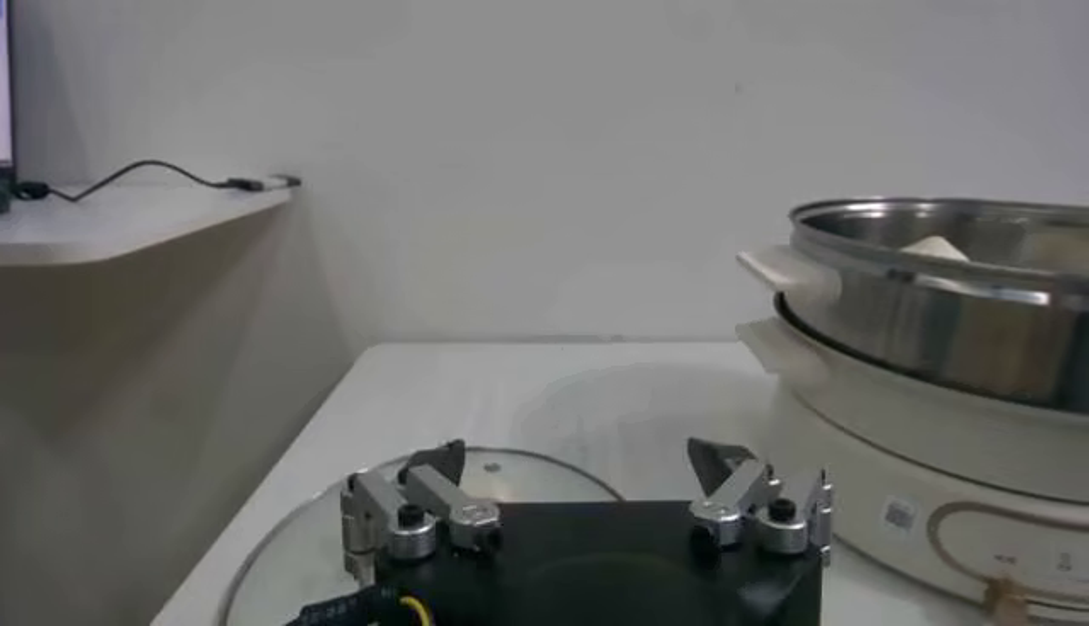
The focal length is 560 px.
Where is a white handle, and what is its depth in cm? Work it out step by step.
Location: (788, 359)
Edge pixels: (767, 370), (798, 336)
Apparent size = sqrt((798 - 767)^2 + (370 - 336)^2) = 46 px
True size: about 3.4 cm
Depth = focal length * true size / apparent size = 560 * 3.4 / 46 = 41.4 cm
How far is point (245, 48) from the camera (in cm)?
65.2
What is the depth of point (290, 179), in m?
0.694
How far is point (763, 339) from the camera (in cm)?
42.2
